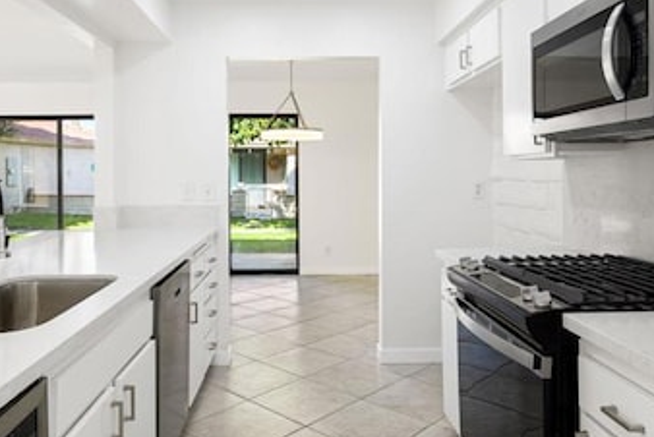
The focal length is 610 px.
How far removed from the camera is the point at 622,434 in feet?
4.53

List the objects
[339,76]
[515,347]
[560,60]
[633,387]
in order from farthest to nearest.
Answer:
[339,76]
[560,60]
[515,347]
[633,387]

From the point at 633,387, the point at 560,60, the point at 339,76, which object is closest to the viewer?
the point at 633,387

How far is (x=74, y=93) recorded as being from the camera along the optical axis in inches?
304

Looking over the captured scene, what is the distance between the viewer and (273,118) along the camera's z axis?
7.62 m

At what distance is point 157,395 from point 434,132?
8.28 ft

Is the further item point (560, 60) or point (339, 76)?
point (339, 76)

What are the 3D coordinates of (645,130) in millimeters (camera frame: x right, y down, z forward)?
(852, -241, 1664)

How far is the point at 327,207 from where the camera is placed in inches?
306

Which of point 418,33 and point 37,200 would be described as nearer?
point 418,33

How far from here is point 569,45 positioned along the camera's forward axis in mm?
1951

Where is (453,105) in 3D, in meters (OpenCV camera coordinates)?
(0.83, -0.76, 4.03)

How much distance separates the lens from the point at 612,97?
5.45 ft

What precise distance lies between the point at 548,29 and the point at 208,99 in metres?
2.41

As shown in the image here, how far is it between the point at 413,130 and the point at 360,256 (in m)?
3.92

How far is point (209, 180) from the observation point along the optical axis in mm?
3978

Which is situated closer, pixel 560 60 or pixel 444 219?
pixel 560 60

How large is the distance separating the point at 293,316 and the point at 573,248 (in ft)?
10.2

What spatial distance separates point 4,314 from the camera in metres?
2.19

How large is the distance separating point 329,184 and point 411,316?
3.82 metres

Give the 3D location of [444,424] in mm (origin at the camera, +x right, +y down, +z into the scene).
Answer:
(577, 1015, 3149)

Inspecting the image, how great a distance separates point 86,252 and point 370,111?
5.34 meters

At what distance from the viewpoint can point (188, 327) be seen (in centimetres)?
295
